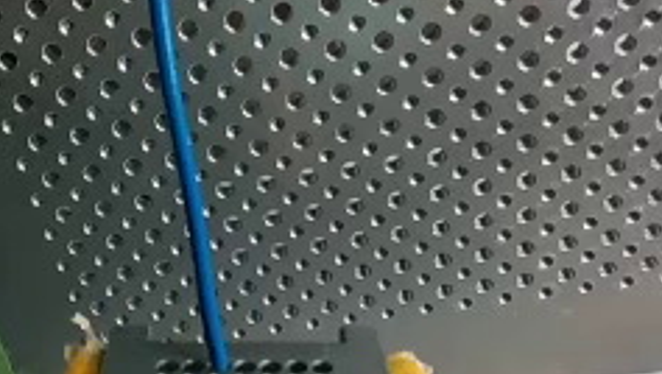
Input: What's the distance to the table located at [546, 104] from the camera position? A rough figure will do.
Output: 39 cm.
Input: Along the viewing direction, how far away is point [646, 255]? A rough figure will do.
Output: 44 cm.
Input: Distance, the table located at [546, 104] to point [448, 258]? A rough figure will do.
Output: 9 cm.
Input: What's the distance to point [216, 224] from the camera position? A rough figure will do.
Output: 41 cm.
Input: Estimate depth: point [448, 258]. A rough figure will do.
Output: 43 cm.
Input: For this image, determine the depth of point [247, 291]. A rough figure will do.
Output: 43 cm.
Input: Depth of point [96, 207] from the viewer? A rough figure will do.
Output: 40 cm.
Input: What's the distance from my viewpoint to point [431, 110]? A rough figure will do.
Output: 39 cm.
